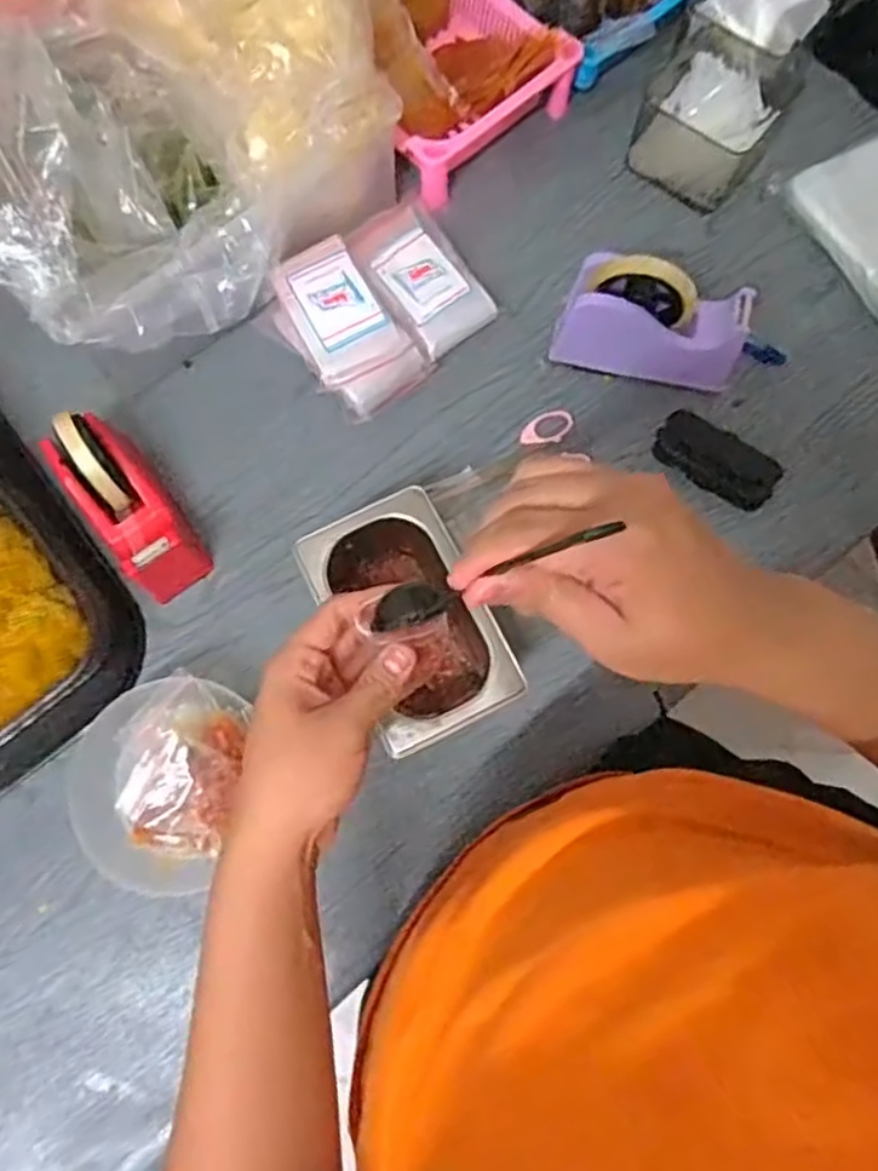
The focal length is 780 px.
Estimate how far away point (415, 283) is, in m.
0.704
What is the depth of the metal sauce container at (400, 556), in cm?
60.5
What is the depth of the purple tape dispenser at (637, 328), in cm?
66.9
